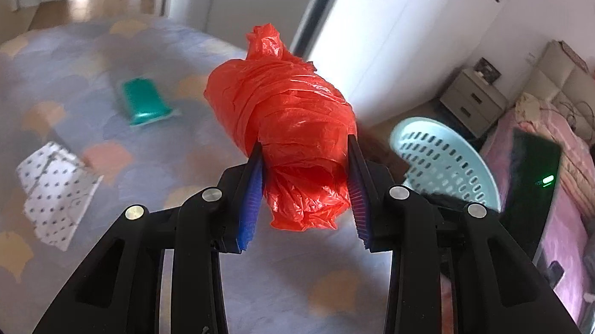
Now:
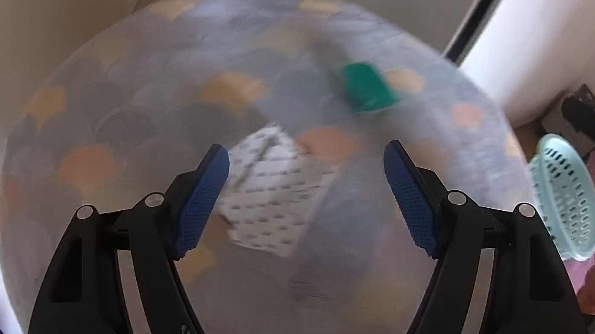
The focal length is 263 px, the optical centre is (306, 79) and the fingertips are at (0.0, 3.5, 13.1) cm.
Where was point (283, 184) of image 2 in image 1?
[66, 193]
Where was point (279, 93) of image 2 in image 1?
[75, 114]
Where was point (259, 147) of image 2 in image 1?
[42, 163]
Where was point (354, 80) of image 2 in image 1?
[127, 96]
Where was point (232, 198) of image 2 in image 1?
[28, 203]
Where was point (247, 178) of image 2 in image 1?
[36, 187]
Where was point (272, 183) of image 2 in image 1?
[58, 192]
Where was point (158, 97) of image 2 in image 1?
out of view
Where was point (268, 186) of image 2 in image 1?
[55, 194]
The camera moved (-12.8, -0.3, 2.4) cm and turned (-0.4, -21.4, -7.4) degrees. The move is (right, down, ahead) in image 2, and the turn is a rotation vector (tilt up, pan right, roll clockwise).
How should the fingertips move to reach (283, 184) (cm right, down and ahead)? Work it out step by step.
In image 1: (66, 193)
Lens distortion: too large to triangulate
Depth by eye ~ 17.0 cm
Right of the camera ~ -1.6 cm
Down from the camera ~ 7.2 cm
From the fingertips = (right, down, depth) - fingertips = (-1.6, 7.2, 17.0) - (0.0, 3.5, 13.1) = (-1.6, 3.7, 3.9) cm
Between the fingers? no
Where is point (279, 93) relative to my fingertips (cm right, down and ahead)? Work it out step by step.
In image 1: (75, 114)
Lens distortion: too large to triangulate
Depth by eye ~ 23.2 cm
Right of the camera = (x - centre x) * depth / focal length = (279 - 306) * 23.2 / 263 = -2.4 cm
Down from the camera = (y - centre y) * depth / focal length = (93 - 79) * 23.2 / 263 = 1.2 cm
From the fingertips = (right, down, depth) - fingertips = (-2.4, 1.2, 23.2) - (0.0, 3.5, 13.1) = (-2.4, -2.3, 10.1) cm
Between the fingers? no
